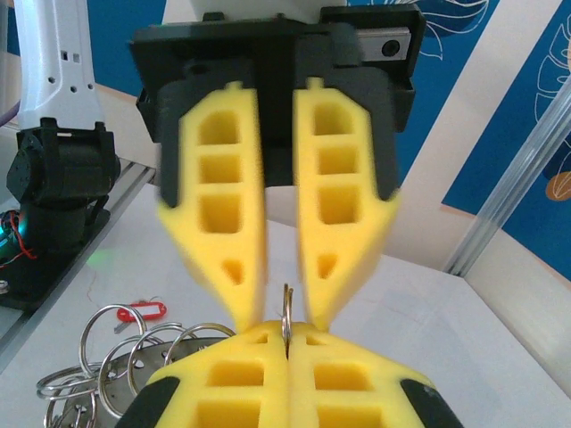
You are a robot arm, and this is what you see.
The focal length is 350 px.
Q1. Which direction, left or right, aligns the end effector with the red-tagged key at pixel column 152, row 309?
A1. left

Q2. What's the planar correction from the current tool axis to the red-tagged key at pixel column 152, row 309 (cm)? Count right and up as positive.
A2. [-14.3, -18.4]

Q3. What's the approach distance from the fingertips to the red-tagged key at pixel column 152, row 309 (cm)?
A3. 21.4

